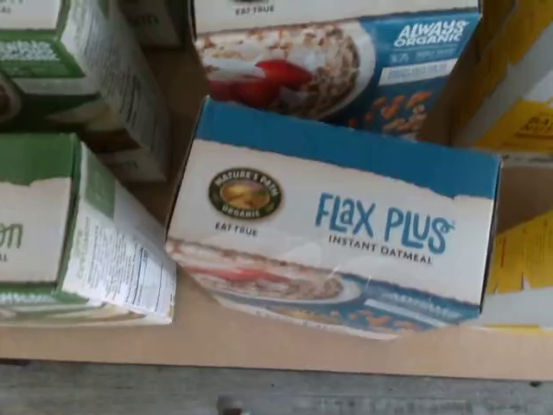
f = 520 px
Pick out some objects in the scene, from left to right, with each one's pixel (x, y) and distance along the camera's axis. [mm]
- green white oatmeal box: [76, 247], 209 mm
- green white oatmeal box: [79, 67], 249 mm
- blue white oatmeal box: [307, 222], 200 mm
- blue white oatmeal box: [375, 66], 252 mm
- yellow white box: [505, 107], 321 mm
- yellow white box: [518, 297], 289 mm

